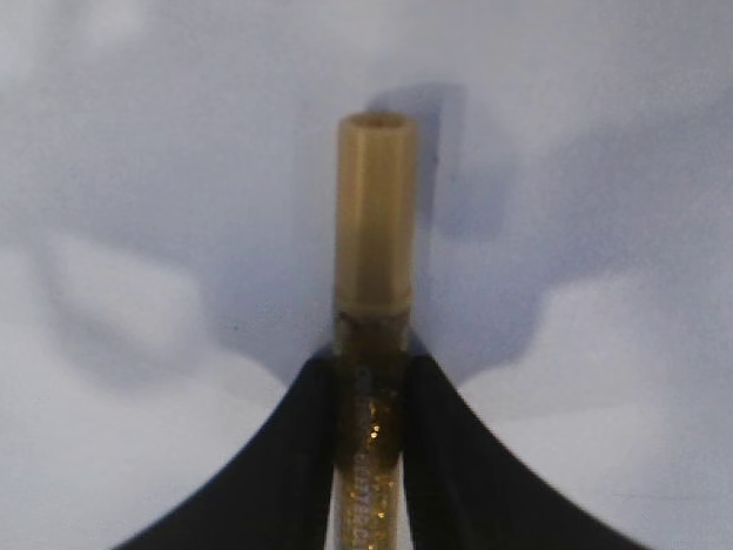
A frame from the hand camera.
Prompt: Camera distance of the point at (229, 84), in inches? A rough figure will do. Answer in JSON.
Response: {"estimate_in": 4}

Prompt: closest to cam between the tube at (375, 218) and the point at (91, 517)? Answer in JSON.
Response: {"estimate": "tube at (375, 218)"}

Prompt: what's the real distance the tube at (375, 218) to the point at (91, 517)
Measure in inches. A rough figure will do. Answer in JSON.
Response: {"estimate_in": 5}

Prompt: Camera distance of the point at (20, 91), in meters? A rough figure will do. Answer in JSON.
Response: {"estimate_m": 0.10}

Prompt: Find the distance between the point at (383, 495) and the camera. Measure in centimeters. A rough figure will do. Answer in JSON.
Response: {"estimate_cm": 12}

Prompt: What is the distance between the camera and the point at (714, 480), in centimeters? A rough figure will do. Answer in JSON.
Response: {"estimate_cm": 13}

